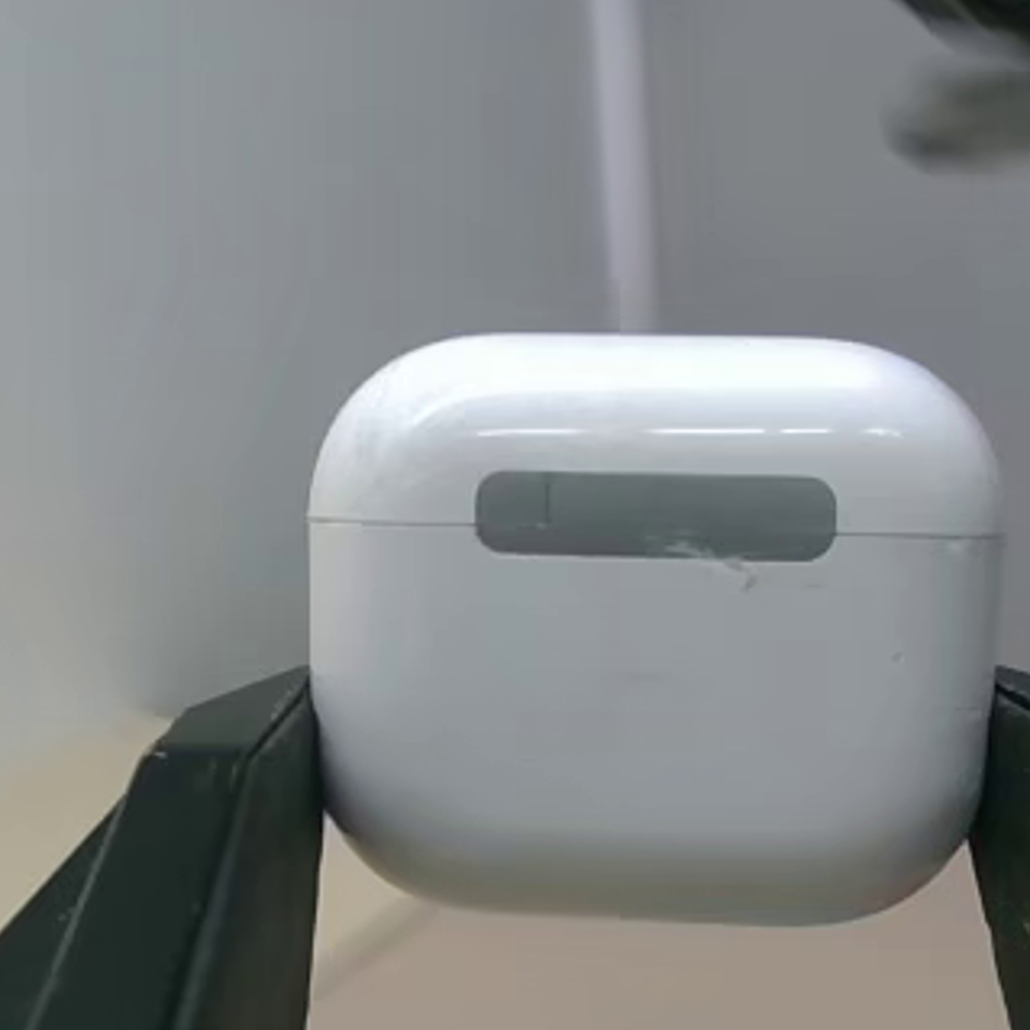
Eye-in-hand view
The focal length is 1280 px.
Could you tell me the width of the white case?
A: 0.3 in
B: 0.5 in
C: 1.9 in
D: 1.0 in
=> C
